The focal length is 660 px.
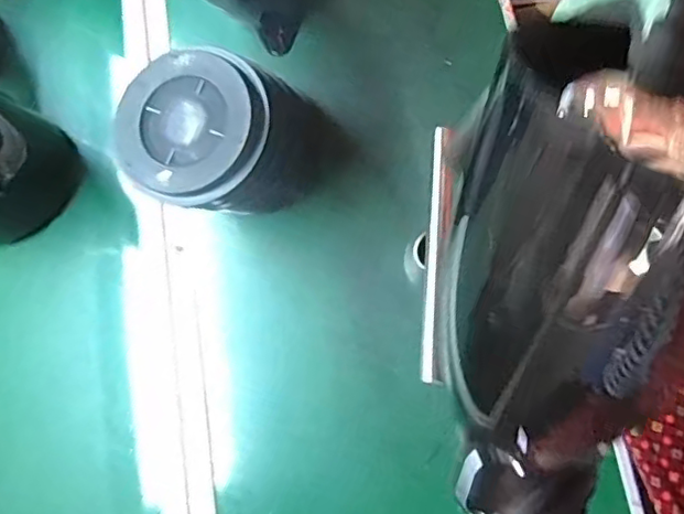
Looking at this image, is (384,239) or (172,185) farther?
(384,239)

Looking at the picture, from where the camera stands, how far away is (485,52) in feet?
1.965

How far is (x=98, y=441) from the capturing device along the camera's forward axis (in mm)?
634

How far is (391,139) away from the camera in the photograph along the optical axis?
1.995ft

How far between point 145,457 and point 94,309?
13.8 cm

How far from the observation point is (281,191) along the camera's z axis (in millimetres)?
603

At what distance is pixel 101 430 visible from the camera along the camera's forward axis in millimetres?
635

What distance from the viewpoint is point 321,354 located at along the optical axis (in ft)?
1.930

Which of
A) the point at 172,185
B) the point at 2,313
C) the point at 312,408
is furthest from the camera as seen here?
the point at 2,313

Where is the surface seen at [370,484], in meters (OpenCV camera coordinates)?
(0.029, 0.183, 0.568)

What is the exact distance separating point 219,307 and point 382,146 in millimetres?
202

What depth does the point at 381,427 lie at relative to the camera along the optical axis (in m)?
0.573

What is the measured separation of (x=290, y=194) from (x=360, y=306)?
11.9 centimetres

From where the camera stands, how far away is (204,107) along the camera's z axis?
0.511 meters

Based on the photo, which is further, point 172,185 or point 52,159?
point 52,159

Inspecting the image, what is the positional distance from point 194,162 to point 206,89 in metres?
0.056

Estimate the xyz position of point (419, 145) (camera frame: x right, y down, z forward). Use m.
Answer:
(0.074, -0.106, 0.602)

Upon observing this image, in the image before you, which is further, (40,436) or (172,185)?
(40,436)

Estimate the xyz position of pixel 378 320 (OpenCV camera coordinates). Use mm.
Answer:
(35, 52, 577)

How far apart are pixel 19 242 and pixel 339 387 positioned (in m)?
0.323

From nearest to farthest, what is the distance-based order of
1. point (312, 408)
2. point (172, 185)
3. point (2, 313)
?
point (172, 185) < point (312, 408) < point (2, 313)

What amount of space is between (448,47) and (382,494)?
40.1 centimetres

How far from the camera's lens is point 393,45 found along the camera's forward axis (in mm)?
621
